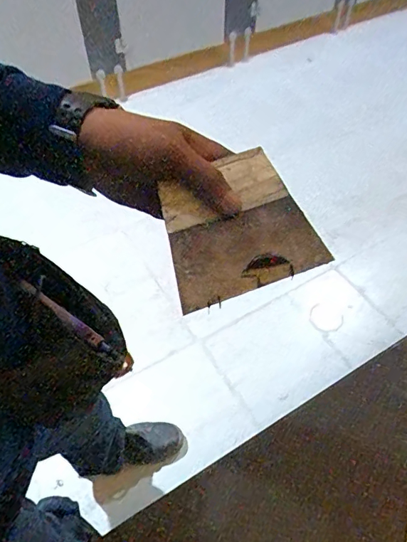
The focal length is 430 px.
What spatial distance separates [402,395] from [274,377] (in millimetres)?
911

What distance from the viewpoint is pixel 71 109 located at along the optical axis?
31.5 centimetres

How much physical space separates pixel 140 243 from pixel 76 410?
1159mm

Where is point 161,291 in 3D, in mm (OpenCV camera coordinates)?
(-149, 75, 1555)

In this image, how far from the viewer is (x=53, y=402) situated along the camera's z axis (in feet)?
1.41

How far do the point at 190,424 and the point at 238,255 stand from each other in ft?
4.09

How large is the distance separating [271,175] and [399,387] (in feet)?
1.12

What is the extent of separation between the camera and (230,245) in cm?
30.3

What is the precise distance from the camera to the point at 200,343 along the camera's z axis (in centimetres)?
146.1

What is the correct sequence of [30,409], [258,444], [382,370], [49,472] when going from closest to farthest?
[30,409] < [258,444] < [382,370] < [49,472]

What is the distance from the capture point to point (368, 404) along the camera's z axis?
1.670 feet

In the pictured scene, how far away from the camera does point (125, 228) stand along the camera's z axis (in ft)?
5.20

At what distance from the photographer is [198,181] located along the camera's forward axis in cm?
30.2

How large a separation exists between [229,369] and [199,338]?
0.15 m

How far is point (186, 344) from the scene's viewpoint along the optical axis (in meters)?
1.49

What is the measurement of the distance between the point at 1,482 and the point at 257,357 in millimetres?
1060

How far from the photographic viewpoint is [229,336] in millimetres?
1435

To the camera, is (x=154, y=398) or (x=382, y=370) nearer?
(x=382, y=370)

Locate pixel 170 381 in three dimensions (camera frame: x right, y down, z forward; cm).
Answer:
(-11.4, 38.2, 150.1)

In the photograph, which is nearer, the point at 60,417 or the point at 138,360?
the point at 60,417

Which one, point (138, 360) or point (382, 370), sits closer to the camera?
point (382, 370)

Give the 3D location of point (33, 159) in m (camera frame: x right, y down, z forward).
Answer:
(-0.136, -0.089, 0.348)

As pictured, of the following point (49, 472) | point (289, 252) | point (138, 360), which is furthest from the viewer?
point (138, 360)
